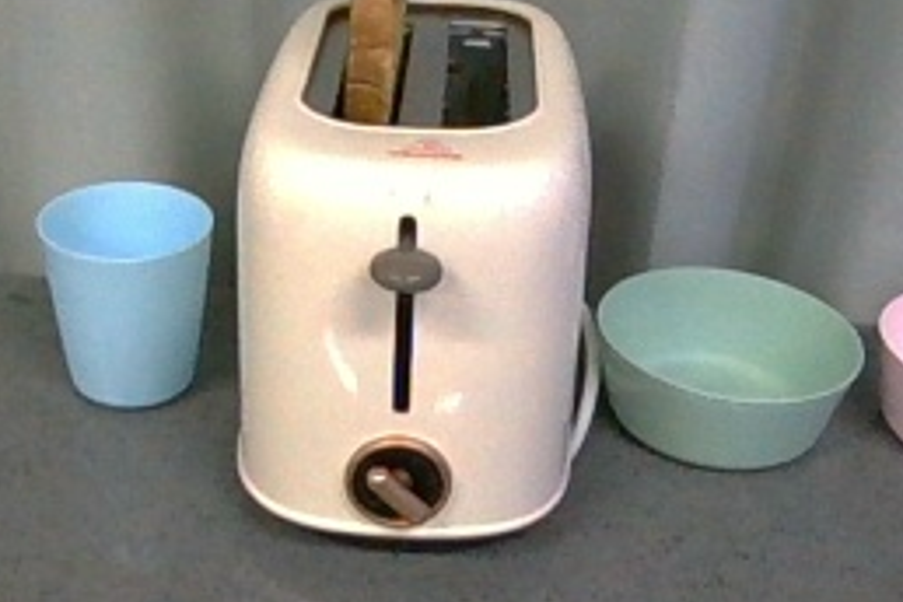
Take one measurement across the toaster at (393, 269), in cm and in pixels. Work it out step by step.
Physical size ≈ 12.3 cm
Endpoints: (239, 269), (582, 269)
Size in the image = 582 - 239 = 343 px
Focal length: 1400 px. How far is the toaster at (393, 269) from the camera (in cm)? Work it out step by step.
Distance from the camera = focal length * physical size / size in the image = 1400 * 12.3 / 343 = 50.2 cm
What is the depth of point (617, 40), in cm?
68.9
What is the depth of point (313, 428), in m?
0.52
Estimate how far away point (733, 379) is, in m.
0.68
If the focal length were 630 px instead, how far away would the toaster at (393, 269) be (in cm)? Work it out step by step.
Distance from the camera = focal length * physical size / size in the image = 630 * 12.3 / 343 = 22.6 cm
